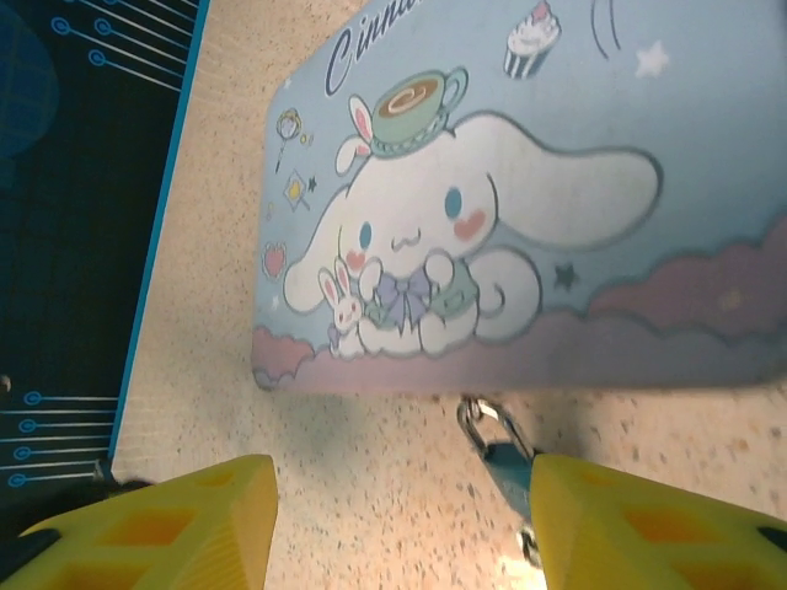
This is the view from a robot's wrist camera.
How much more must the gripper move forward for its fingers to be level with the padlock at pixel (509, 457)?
about 4.8 cm
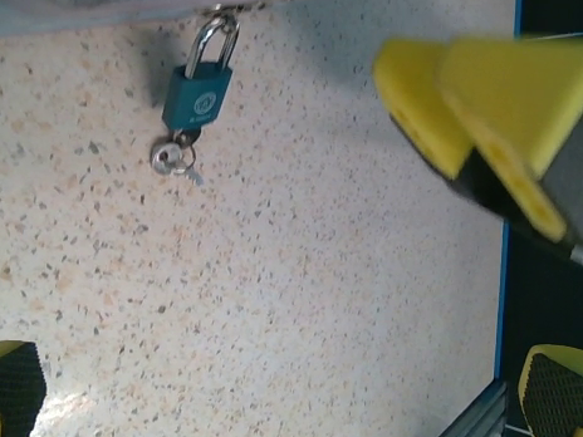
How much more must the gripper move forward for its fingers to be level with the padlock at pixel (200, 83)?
about 11.1 cm
